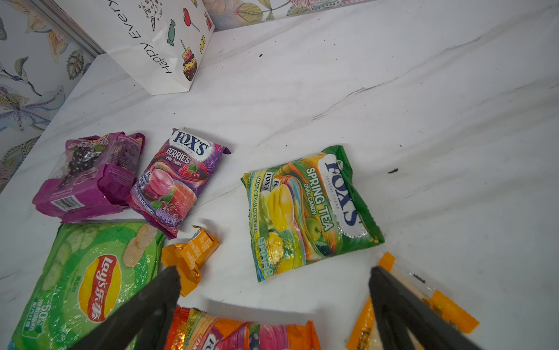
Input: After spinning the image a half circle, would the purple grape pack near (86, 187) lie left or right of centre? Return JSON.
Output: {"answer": "right"}
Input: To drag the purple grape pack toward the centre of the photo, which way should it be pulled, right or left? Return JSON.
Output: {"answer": "right"}
